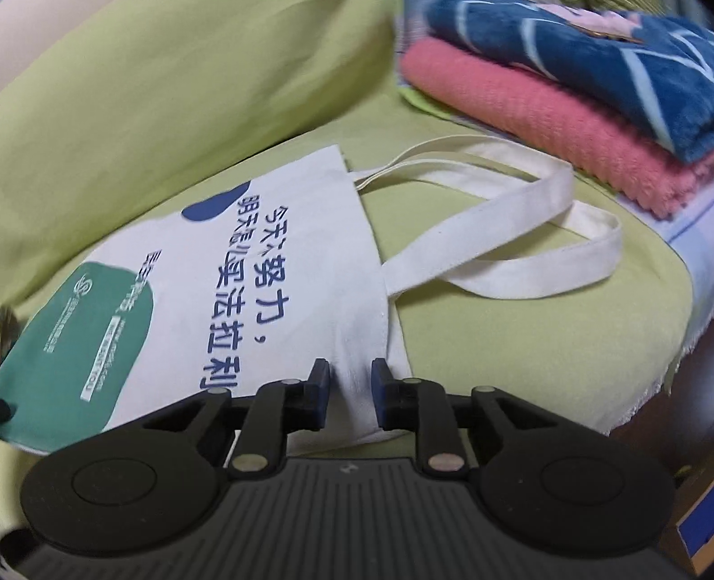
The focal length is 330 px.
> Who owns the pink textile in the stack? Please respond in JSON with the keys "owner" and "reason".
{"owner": null, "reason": "The owner cannot be determined from the photo."}
> how far the green back cushion at (177, 87) from the spot at (487, 85)
Report lengths in mm. No need to be exact.
451
> Quick one: depth of the spot at (347, 42)? Report lengths in mm. No need to be exact.
448
> how far past the spot at (528, 501) is the green back cushion at (177, 87), depth-wise
Report lengths in mm. No need to be exact.
358
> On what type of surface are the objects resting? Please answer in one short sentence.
The objects are resting on a padded, light green seat that resembles a sofa.
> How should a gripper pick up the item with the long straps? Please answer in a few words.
Pinch the straps and lift gently.
